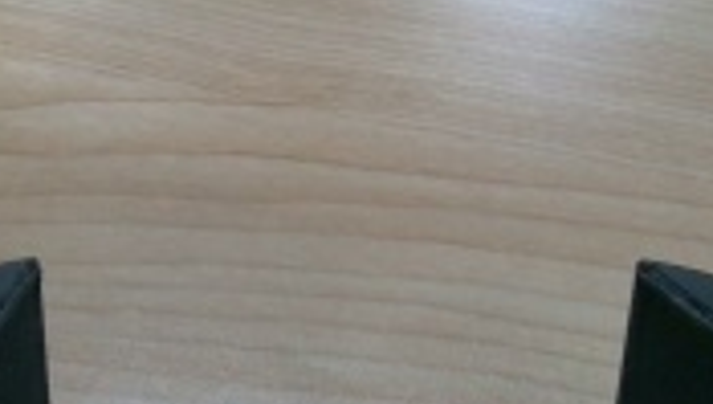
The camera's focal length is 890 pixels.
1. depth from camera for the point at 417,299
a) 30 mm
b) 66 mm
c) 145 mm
c)
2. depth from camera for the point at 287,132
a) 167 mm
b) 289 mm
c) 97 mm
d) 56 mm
a)
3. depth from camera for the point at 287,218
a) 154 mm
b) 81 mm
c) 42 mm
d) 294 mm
a)
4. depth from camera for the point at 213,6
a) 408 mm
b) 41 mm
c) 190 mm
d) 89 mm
c)
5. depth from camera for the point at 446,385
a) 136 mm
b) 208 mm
a)
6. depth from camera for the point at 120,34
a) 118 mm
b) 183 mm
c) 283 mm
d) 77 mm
b)
